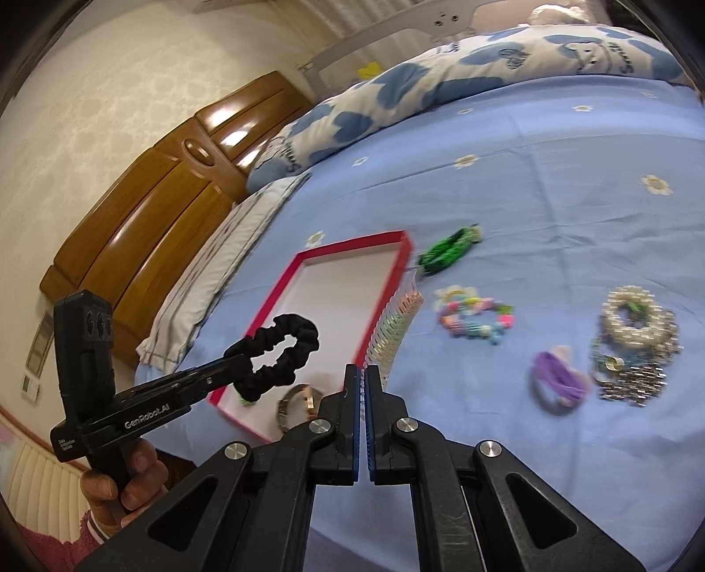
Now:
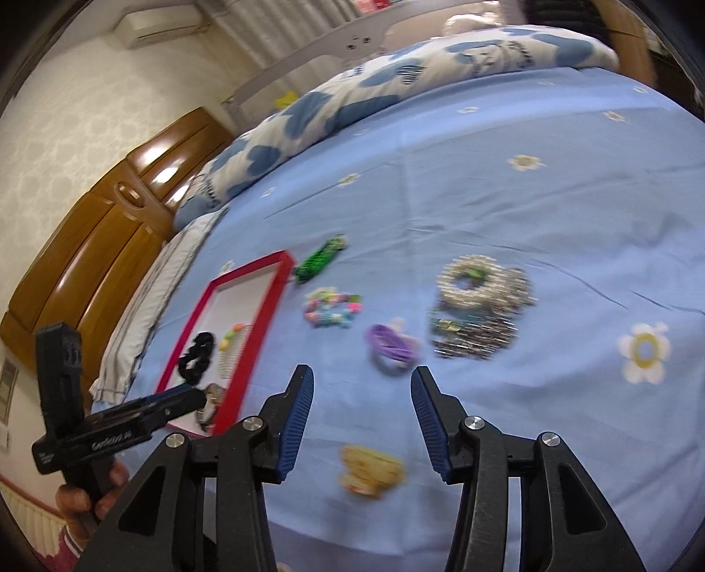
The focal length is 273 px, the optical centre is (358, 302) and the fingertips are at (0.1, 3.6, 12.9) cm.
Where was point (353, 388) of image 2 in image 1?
[507, 423]
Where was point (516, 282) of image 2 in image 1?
[670, 327]
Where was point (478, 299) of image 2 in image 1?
[643, 340]
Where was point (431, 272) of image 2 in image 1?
[588, 294]
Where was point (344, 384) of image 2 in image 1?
[495, 415]
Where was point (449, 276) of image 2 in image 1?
[613, 305]
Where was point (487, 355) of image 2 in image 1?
[642, 402]
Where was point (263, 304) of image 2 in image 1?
[383, 295]
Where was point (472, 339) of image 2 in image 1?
[632, 383]
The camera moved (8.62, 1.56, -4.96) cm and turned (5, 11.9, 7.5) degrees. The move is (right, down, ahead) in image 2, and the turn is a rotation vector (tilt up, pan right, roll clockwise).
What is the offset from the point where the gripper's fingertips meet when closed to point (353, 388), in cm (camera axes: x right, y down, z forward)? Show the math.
In image 1: (507, 423)
Lens distortion: too large to triangulate
Depth by eye ≈ 22.0 cm
Right of the camera ≈ -0.4 cm
Down from the camera ≈ 7.2 cm
Offset = (right, down, depth) − fingertips = (-0.4, 7.2, 22.0) − (0.1, 3.6, 12.9) = (-0.5, 3.6, 9.1) cm
Would the fingertips close on that exact spot? no
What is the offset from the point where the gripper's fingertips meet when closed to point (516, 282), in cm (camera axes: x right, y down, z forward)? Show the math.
In image 1: (670, 327)
Lens distortion: too large to triangulate
Depth by eye ≈ 19.3 cm
Right of the camera ≈ 12.8 cm
Down from the camera ≈ -1.6 cm
Offset = (right, down, depth) − fingertips = (12.8, -1.6, 19.3) − (0.1, 3.6, 12.9) = (12.7, -5.2, 6.4) cm
Would the fingertips close on that exact spot? no
